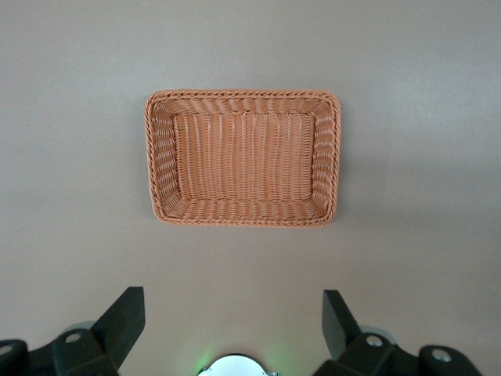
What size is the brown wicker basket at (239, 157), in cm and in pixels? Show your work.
Actual size ≈ 34.4 cm
Opposite edges: (148, 158), (338, 158)
Apparent size = 338 - 148 = 190 px
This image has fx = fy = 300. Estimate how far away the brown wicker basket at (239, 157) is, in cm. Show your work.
Depth = focal length × actual size / apparent size = 300 × 34.4 / 190 = 54.3 cm
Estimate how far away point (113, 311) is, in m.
0.124
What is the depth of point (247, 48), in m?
0.559
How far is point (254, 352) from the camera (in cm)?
70.8
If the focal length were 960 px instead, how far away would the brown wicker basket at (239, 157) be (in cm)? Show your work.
Depth = focal length × actual size / apparent size = 960 × 34.4 / 190 = 173.8 cm
